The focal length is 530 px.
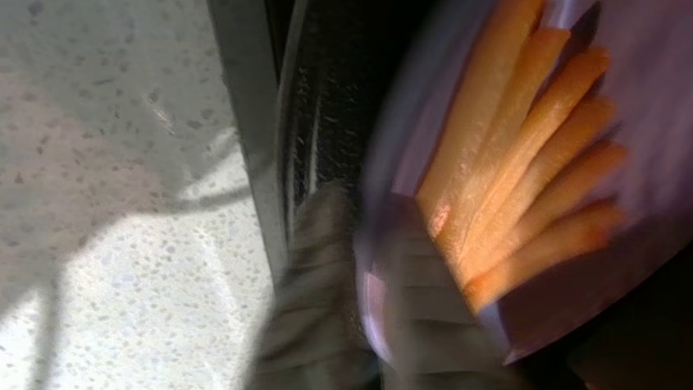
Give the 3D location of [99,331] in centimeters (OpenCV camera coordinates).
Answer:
(-10.9, 6.0, 22.4)

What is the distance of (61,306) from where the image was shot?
20.4 cm

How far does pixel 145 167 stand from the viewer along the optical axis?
19.4 centimetres

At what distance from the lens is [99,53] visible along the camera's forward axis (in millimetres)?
162

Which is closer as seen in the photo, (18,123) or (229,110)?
(18,123)

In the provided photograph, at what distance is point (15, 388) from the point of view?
0.700 ft

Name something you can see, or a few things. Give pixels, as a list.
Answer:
- plate (687, 98)

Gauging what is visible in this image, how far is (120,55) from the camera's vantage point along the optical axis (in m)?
0.17

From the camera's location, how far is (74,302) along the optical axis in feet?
0.68

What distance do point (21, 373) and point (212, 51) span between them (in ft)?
0.51

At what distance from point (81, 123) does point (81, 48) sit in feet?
0.08

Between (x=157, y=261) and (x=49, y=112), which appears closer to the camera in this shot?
(x=49, y=112)

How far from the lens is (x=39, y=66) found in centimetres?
15.3

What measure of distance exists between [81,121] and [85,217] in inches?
1.54

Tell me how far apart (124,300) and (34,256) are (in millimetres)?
48

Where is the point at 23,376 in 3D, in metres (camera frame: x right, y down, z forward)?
(-0.138, 0.077, 0.212)

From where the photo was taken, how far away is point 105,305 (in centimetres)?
21.8
